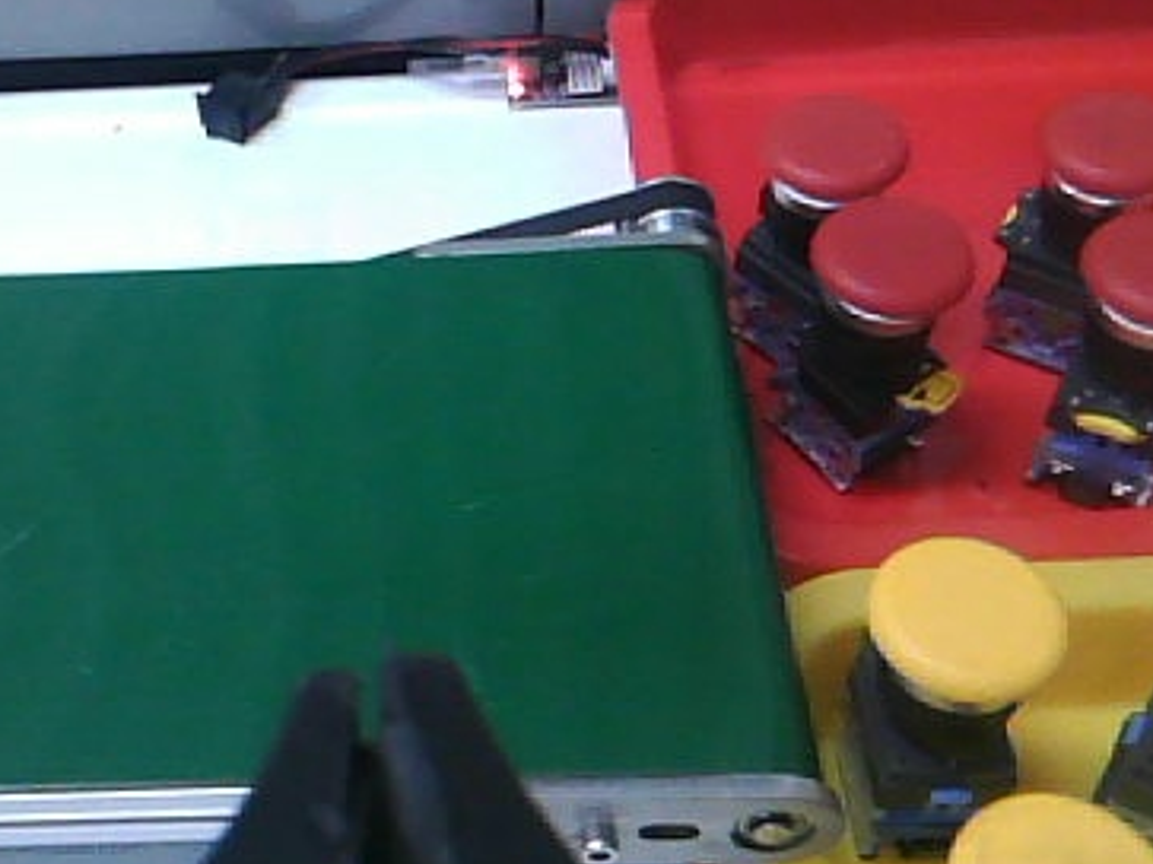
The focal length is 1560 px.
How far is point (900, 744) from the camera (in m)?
0.333
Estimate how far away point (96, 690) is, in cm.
32.3
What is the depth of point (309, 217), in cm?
52.4
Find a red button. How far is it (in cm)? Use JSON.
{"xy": [890, 255], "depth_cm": 38.0}
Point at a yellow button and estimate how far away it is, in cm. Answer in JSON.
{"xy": [960, 617], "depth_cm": 30.9}
